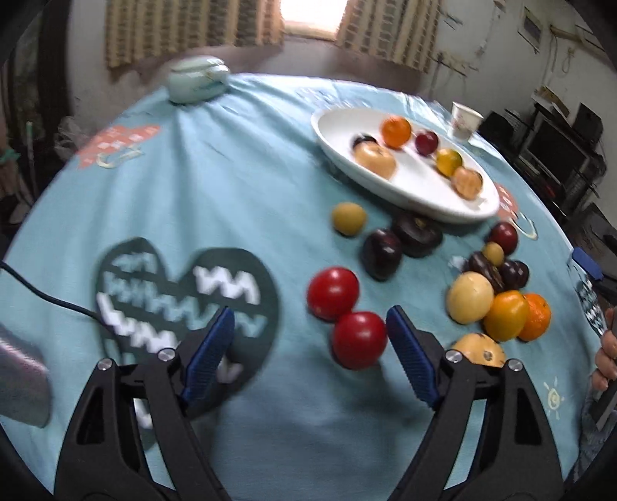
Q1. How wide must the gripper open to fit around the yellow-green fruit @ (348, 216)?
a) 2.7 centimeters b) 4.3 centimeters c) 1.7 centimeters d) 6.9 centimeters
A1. a

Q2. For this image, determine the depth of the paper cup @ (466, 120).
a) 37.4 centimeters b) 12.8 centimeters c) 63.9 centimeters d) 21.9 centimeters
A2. a

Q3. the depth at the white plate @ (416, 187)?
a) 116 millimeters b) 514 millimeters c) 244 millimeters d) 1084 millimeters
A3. c

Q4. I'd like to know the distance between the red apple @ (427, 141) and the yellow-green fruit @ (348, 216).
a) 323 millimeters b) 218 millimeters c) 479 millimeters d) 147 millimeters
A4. b

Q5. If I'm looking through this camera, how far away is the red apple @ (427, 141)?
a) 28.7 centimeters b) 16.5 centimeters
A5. a

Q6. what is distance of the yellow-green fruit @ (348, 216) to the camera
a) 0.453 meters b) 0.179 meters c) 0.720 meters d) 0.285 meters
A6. b

